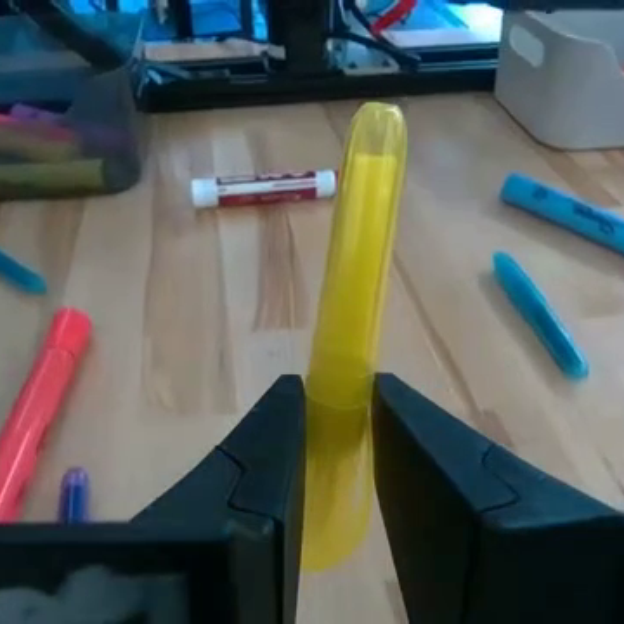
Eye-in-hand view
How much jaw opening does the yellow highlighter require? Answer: 1.2 cm
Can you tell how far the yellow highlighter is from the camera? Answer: 9.8 cm
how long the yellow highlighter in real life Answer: 8.7 cm
